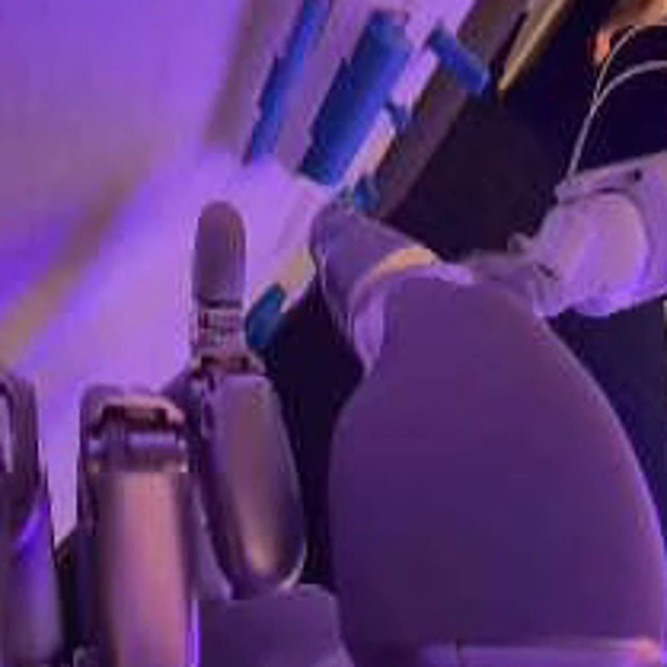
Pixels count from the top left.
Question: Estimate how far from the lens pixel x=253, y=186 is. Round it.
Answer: roughly 20 cm

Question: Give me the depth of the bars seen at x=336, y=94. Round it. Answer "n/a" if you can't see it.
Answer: roughly 16 cm

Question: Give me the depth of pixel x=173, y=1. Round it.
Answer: roughly 9 cm

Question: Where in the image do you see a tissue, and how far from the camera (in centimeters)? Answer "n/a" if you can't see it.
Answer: n/a

